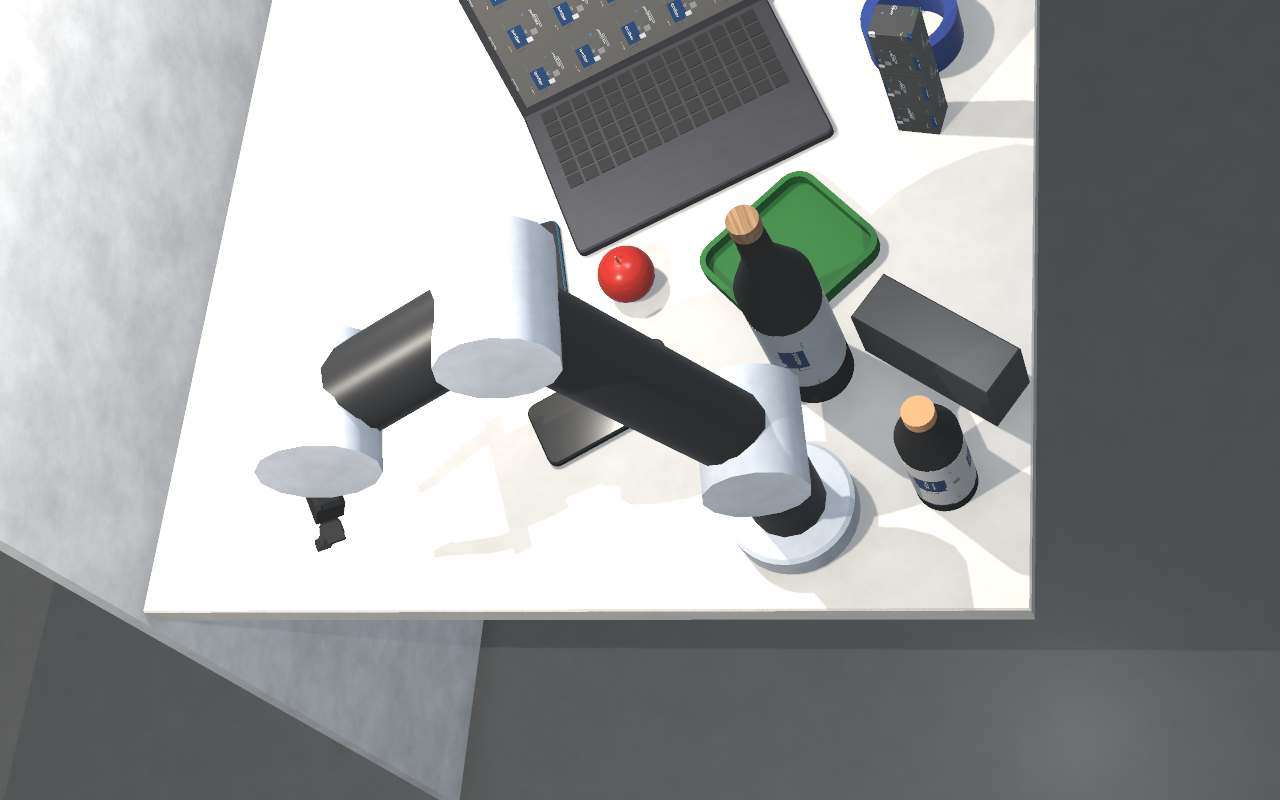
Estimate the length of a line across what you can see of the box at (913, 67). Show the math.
True size: about 5.5 cm
Endpoints: (881, 76), (935, 61)
Apparent size = sqrt((935 - 881)^2 + (76 - 61)^2) = 56 px
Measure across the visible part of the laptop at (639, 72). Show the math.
True size: about 30.0 cm
Endpoints: (527, 126), (771, 9)
Apparent size = sqrt((771 - 527)^2 + (126 - 9)^2) = 271 px
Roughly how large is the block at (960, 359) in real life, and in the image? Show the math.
True size: about 17.2 cm
Endpoints: (862, 303), (1020, 394)
Apparent size = sqrt((1020 - 862)^2 + (394 - 303)^2) = 182 px
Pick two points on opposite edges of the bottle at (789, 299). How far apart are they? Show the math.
True size: about 7.4 cm
Endpoints: (747, 320), (820, 284)
Apparent size = sqrt((820 - 747)^2 + (320 - 284)^2) = 81 px
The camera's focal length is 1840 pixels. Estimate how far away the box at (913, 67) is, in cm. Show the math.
Distance from the camera = focal length * true size / apparent size = 1840 * 5.5 / 56 = 180.7 cm
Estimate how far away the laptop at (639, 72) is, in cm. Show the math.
Distance from the camera = focal length * true size / apparent size = 1840 * 30.0 / 271 = 203.7 cm
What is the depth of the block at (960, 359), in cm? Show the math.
Distance from the camera = focal length * true size / apparent size = 1840 * 17.2 / 182 = 173.9 cm
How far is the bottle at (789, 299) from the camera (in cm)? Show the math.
Distance from the camera = focal length * true size / apparent size = 1840 * 7.4 / 81 = 168.1 cm
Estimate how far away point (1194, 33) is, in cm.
288.3
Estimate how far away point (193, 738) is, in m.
2.899
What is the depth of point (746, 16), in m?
2.029
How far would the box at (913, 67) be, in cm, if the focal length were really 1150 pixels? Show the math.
Distance from the camera = focal length * true size / apparent size = 1150 * 5.5 / 56 = 112.9 cm
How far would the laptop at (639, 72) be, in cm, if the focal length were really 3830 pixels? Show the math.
Distance from the camera = focal length * true size / apparent size = 3830 * 30.0 / 271 = 424.0 cm
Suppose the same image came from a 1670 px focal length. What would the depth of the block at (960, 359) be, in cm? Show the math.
Distance from the camera = focal length * true size / apparent size = 1670 * 17.2 / 182 = 157.8 cm
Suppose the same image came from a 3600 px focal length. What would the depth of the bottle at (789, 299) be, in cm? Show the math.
Distance from the camera = focal length * true size / apparent size = 3600 * 7.4 / 81 = 328.9 cm
